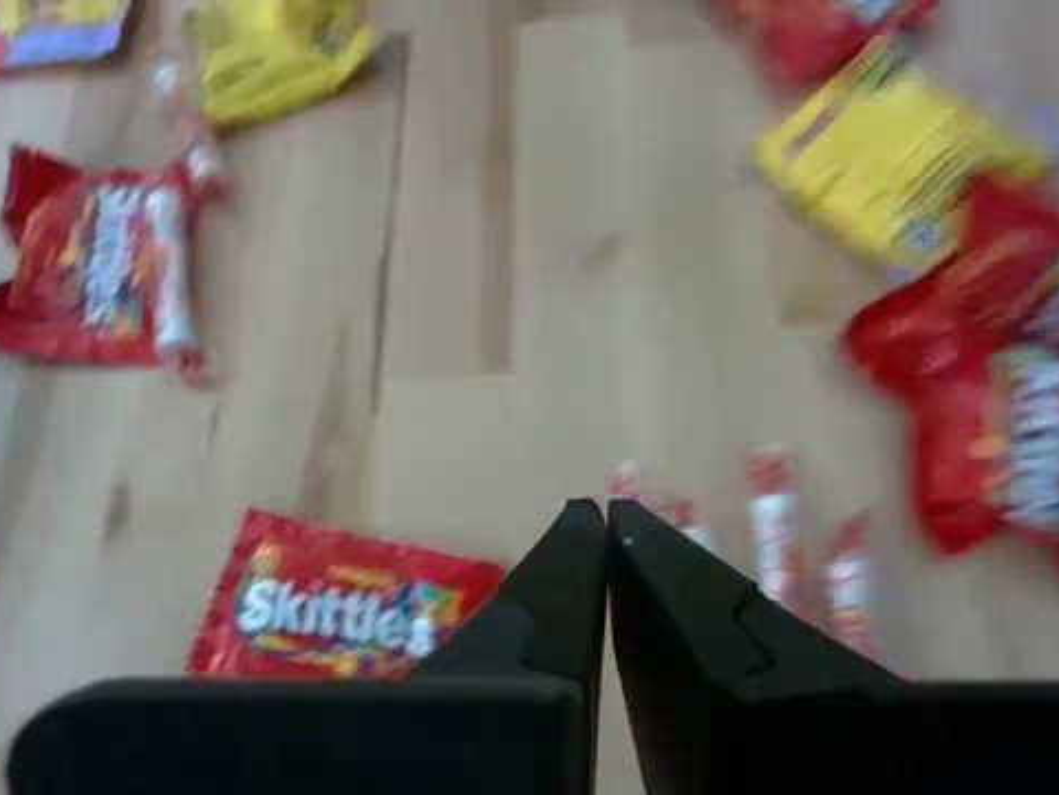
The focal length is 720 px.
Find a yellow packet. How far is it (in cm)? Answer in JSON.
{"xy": [285, 47], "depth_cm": 27.4}
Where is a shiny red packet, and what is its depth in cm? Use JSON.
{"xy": [1042, 283], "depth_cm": 20.1}
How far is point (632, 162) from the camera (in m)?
0.257
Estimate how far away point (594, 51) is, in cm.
27.8
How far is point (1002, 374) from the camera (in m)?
0.195
